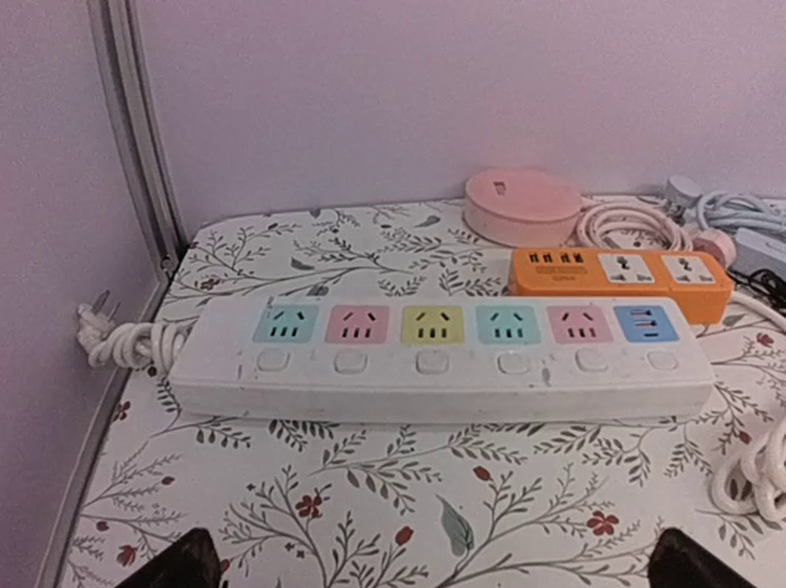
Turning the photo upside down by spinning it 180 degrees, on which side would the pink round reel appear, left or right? left
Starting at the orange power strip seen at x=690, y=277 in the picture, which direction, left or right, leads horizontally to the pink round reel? left
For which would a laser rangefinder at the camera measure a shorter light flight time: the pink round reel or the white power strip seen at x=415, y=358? the white power strip
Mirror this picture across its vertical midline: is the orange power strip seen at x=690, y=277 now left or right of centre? left
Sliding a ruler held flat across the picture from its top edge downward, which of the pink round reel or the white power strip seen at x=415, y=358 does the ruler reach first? the pink round reel
